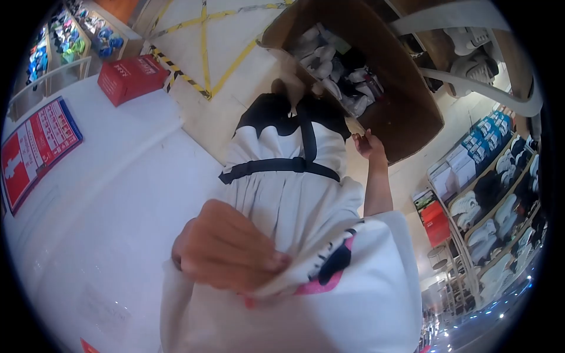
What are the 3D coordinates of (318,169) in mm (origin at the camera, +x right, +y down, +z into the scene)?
(81, -10, 340)

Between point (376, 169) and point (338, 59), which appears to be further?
point (338, 59)

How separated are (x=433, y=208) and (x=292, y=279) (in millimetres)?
1577

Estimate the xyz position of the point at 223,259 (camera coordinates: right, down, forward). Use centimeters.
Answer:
(-4.0, 6.4, 12.2)

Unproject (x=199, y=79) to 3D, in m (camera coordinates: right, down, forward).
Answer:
(-0.567, -0.705, 1.104)

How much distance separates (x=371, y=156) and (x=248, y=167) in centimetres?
34.9

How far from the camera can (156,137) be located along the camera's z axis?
1.079 metres

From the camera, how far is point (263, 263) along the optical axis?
5.42 inches

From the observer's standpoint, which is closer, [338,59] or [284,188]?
[284,188]

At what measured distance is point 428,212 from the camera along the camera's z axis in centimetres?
107.6

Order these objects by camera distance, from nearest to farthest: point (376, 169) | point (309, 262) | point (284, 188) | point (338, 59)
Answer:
point (309, 262)
point (284, 188)
point (376, 169)
point (338, 59)

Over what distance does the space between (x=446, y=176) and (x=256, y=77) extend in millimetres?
1643

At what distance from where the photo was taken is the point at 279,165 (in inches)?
13.18

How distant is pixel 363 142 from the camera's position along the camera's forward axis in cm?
56.6

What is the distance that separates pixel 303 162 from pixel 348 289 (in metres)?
0.236

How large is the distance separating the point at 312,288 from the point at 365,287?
60 mm

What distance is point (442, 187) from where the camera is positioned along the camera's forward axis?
969 mm

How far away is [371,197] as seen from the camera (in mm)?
401

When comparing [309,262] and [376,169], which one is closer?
[309,262]

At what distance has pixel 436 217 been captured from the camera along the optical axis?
101.4 cm

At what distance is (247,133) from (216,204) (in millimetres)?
245

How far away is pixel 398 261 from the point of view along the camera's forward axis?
6.96 inches

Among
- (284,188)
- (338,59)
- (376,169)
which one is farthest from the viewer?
(338,59)
